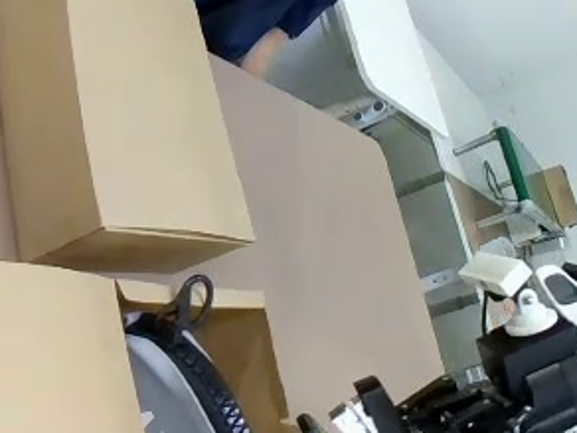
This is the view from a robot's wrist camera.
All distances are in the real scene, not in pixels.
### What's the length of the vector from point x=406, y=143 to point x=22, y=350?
Roughly 205.4 cm.

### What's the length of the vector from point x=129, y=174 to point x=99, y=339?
Roughly 12.6 cm.

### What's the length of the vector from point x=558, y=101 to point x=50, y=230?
Roughly 341.6 cm.

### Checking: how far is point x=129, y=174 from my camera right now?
Roughly 48.8 cm.

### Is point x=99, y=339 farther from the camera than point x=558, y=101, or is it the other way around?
Point x=558, y=101.

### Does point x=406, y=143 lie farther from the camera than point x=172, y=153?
Yep.

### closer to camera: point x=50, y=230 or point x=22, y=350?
Point x=22, y=350.

